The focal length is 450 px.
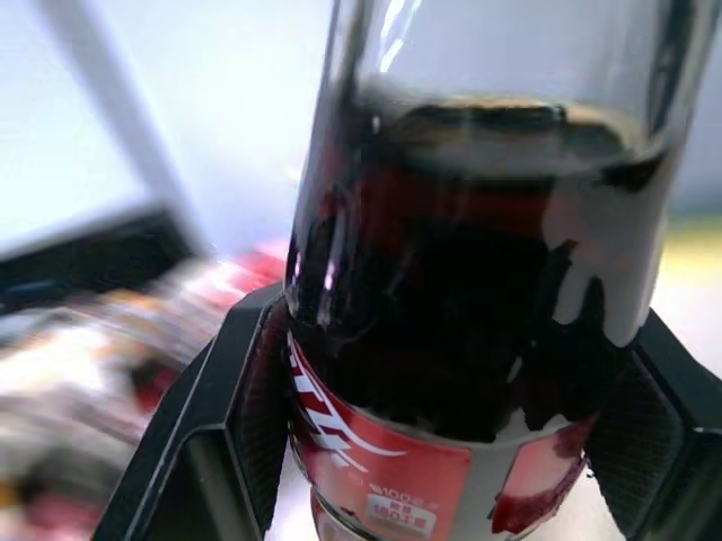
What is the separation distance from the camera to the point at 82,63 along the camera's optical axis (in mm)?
814

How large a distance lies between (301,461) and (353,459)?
1.6 cm

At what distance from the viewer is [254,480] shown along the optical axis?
64mm

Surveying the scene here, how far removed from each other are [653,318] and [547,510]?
3.5 centimetres

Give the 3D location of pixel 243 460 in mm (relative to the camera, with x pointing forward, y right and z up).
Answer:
(61, -15, -26)

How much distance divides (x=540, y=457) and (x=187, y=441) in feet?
0.155

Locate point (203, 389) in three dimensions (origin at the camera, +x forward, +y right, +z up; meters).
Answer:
(0.062, -0.021, -0.017)

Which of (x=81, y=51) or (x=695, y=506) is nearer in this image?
(x=695, y=506)

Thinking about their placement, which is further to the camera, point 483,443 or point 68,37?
point 68,37

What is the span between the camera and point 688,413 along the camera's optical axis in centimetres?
5.8

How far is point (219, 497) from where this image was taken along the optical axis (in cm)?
6.1

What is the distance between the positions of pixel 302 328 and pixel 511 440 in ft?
0.102

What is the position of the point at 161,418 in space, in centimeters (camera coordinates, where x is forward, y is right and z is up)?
(5.9, -2.6, -2.0)

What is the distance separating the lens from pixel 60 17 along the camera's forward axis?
2.608 ft

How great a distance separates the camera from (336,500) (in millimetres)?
69

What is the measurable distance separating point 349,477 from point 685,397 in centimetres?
4.8

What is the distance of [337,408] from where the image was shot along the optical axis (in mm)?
61

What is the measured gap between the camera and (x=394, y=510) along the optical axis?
0.210ft

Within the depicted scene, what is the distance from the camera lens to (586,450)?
7.3 centimetres

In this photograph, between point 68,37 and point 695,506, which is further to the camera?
point 68,37

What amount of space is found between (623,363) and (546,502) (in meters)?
0.025
